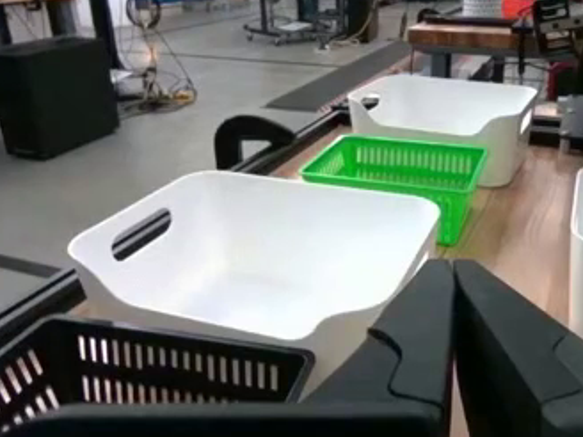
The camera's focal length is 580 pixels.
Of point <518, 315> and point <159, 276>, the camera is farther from point <159, 276>.
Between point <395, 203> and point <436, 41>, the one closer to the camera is point <395, 203>.
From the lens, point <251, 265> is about 48 cm away.
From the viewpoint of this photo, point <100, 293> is 36 cm away.
